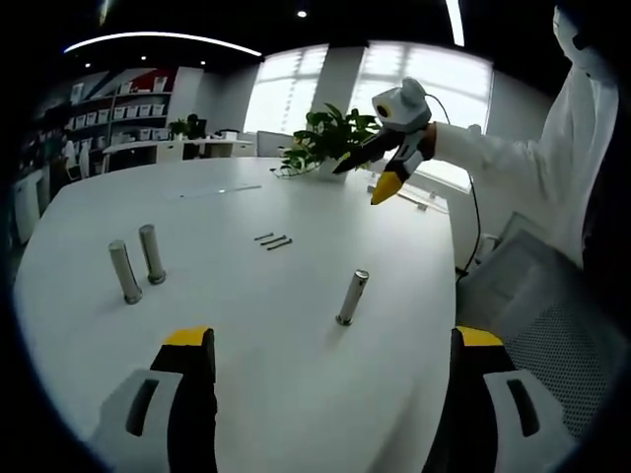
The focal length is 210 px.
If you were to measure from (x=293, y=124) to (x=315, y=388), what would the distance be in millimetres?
3611

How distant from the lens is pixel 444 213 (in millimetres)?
1007

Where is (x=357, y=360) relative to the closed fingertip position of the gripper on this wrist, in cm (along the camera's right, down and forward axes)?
(2.2, 5.1, 5.2)

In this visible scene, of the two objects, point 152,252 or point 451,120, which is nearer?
point 152,252

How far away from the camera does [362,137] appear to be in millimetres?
831

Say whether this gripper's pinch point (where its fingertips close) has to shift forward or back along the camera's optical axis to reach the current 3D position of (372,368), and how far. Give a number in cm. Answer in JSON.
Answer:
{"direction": "forward", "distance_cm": 4.7}

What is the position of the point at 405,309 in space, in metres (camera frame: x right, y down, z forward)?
(0.099, 0.089, 0.248)

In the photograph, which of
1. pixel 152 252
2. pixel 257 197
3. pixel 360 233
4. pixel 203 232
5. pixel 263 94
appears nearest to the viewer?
pixel 152 252

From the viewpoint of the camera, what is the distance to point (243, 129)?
368.2 centimetres

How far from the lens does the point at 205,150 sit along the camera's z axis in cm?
318.1

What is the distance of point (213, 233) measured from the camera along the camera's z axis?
301 millimetres

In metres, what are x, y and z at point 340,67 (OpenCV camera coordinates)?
(0.163, -2.524, 2.262)

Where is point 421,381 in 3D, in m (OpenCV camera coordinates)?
(0.088, 0.134, 0.152)

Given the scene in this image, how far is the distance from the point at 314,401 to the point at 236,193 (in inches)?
19.71

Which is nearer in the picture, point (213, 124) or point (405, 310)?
point (405, 310)

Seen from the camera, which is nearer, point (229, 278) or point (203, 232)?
point (229, 278)

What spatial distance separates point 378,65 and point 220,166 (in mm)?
2669

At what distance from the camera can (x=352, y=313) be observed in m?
0.203

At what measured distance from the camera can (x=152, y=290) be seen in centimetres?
16.3

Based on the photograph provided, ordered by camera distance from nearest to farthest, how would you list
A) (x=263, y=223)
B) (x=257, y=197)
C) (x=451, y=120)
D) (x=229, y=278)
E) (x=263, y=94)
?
(x=229, y=278) → (x=263, y=223) → (x=257, y=197) → (x=451, y=120) → (x=263, y=94)

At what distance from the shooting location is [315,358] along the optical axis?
162mm

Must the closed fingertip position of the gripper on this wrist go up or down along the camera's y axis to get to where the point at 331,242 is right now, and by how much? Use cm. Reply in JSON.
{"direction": "up", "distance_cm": 5.5}

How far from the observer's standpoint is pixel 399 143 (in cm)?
29.1

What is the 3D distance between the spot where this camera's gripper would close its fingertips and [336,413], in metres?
0.070

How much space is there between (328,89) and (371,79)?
0.645 metres

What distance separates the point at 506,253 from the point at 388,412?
0.302 metres

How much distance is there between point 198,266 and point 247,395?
6.74 inches
